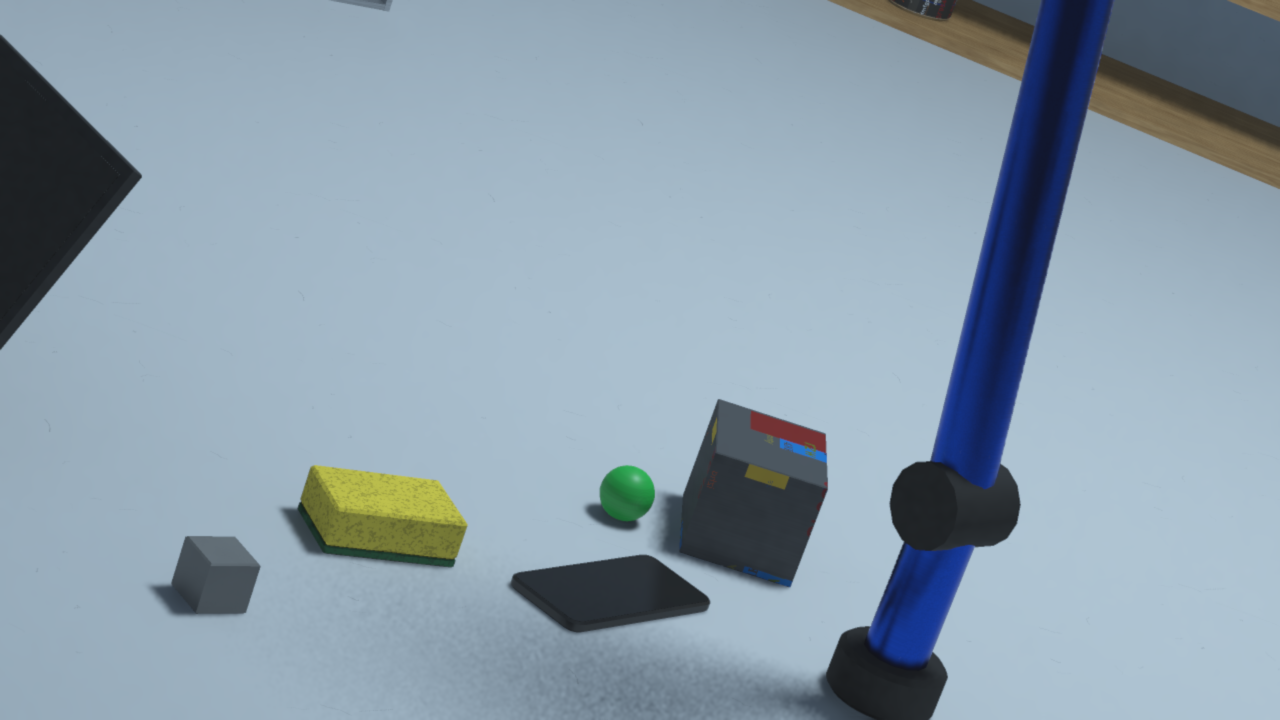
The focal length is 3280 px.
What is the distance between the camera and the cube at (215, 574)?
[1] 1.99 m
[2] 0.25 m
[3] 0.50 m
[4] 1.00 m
1
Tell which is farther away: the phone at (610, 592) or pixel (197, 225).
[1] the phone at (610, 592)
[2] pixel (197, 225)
2
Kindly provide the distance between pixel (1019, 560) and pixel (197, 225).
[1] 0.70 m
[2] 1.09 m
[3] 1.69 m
1
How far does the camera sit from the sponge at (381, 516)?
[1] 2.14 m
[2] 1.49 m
1
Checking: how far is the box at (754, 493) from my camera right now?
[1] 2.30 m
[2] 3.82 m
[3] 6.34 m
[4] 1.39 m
1
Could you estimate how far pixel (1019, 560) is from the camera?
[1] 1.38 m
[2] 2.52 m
2
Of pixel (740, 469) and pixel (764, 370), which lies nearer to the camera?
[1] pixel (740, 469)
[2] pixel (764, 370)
1
